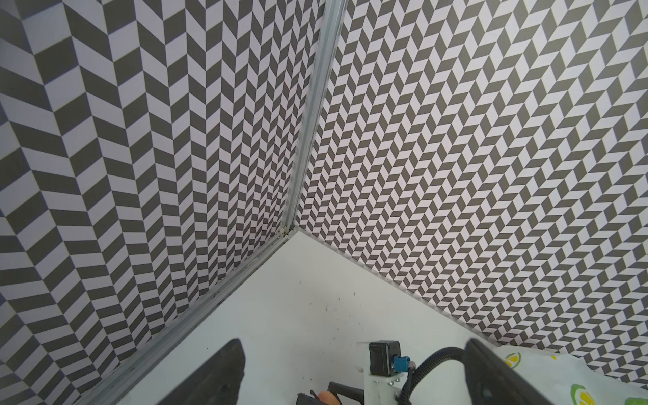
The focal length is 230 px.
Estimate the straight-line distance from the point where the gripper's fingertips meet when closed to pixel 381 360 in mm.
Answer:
200

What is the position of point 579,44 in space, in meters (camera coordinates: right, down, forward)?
(0.371, -0.261, 0.359)

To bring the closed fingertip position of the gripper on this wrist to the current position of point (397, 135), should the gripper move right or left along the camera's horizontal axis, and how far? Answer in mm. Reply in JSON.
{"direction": "right", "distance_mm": 120}

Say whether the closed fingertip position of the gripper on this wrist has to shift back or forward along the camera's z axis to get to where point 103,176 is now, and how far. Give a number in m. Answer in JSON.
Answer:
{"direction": "forward", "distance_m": 0.142}

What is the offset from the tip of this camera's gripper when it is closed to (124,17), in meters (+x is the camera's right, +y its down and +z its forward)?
(-0.190, -0.214, 0.102)

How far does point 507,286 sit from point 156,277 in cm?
74.9

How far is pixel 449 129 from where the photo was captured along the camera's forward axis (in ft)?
1.536

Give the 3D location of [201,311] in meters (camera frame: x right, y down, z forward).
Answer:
(-0.299, 0.179, 0.467)

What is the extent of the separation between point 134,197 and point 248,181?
202 mm

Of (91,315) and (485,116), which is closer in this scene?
(91,315)

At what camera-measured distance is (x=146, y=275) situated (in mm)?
344

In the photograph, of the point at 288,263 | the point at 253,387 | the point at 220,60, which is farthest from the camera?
the point at 288,263

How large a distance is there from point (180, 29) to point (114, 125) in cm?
11.4

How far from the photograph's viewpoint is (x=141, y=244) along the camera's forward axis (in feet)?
1.026

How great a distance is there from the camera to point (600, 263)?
48.1 centimetres

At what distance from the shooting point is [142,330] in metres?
0.389

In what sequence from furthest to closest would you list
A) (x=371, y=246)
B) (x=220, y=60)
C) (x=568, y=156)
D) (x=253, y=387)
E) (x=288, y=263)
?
(x=371, y=246), (x=288, y=263), (x=568, y=156), (x=253, y=387), (x=220, y=60)

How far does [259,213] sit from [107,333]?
31.7cm

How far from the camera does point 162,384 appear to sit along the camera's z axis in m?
0.357

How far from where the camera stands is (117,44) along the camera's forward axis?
0.656ft

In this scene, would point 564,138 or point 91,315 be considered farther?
point 564,138

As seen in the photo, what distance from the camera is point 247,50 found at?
316 mm

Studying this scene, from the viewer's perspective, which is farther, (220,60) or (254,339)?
(254,339)

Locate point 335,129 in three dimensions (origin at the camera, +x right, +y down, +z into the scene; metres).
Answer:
(-0.022, -0.202, 0.548)

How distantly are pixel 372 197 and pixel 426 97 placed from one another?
0.243 metres

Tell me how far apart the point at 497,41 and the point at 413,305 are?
0.568 m

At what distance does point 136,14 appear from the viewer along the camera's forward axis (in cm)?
20.2
